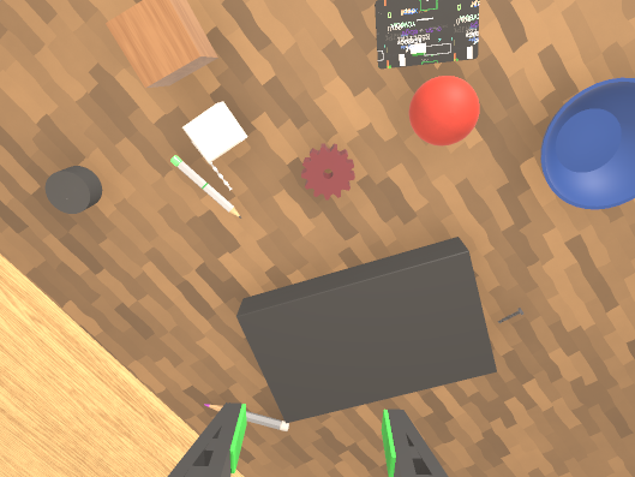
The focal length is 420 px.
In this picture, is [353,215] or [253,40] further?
[353,215]

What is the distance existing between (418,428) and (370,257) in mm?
236

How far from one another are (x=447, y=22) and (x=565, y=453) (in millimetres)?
519

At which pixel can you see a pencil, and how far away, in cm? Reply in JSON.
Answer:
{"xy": [204, 185], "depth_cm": 39.6}

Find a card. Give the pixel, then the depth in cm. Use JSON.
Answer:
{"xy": [427, 29], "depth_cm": 34.4}

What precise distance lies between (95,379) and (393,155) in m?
1.500

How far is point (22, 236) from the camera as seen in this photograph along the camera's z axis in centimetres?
43.2

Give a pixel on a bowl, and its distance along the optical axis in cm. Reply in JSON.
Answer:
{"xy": [609, 143], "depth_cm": 37.1}

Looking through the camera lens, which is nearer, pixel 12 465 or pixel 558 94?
pixel 558 94

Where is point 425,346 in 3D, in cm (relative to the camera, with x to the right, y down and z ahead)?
(10.9, 10.9, 42.3)

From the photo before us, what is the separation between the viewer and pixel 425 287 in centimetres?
39.8

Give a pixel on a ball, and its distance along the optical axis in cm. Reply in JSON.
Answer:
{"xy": [444, 111], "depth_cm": 31.6}

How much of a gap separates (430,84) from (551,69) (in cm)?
12.0

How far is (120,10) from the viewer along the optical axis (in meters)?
0.348

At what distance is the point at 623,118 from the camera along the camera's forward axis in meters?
0.360

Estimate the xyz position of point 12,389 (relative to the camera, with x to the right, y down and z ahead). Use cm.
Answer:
(-108.1, 53.6, 151.9)

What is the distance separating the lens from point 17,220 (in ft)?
1.395

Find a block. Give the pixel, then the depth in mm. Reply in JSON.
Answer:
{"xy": [215, 131], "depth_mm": 357}

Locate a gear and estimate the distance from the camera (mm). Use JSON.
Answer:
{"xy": [328, 179], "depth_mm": 377}

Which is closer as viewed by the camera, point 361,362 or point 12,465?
point 361,362

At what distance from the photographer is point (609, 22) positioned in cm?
33.8

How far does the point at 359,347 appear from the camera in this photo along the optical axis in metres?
0.427

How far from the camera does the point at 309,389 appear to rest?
0.449m
